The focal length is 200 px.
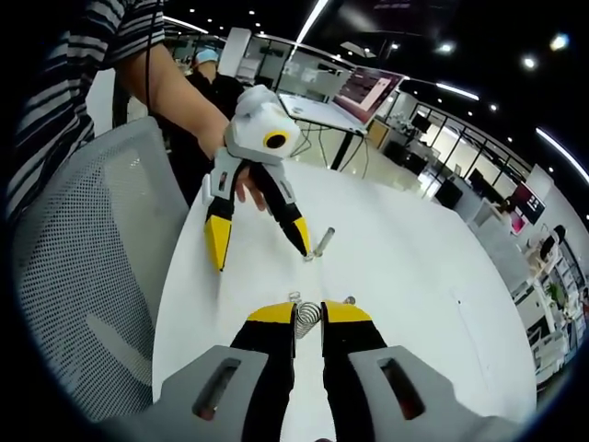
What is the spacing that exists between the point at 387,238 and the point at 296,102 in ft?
1.806

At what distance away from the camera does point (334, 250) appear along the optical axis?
343 mm

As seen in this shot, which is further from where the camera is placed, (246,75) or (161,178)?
(246,75)

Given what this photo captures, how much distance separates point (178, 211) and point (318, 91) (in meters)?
5.372

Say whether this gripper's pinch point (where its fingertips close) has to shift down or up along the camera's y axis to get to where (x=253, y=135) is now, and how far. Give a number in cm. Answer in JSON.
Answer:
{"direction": "up", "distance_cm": 14.9}

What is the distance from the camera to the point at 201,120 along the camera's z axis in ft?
0.692

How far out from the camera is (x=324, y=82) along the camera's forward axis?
167.91 inches

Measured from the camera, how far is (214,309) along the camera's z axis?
0.197 m

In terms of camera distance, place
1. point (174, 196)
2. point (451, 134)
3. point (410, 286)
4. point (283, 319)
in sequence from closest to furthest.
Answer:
point (283, 319)
point (174, 196)
point (410, 286)
point (451, 134)

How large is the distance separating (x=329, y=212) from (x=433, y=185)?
16.574ft

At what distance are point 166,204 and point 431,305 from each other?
51.4 centimetres

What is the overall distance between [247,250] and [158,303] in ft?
0.521

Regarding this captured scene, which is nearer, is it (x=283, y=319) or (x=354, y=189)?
(x=283, y=319)

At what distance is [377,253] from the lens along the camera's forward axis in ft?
1.232

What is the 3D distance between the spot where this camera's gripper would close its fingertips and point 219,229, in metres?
0.104

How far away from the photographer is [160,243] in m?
0.226

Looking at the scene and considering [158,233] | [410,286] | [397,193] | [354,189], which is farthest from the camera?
[397,193]

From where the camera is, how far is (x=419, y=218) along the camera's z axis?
0.591 meters

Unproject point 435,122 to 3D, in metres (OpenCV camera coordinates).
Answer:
(3.942, -2.861, 4.255)

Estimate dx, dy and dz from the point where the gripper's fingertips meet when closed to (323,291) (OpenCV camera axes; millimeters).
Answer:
(27, 44, 144)

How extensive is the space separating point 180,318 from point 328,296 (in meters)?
0.199

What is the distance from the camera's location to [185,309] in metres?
0.181

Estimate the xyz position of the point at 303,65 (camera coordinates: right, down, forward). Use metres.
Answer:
(0.020, -3.989, 3.953)

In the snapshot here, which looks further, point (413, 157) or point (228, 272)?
point (413, 157)

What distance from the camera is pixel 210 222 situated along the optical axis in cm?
16.5

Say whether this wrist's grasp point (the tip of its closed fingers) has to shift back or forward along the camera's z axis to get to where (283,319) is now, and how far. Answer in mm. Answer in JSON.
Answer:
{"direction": "back", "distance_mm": 40}

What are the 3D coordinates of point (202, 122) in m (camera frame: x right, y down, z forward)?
(-0.134, -0.129, 0.212)
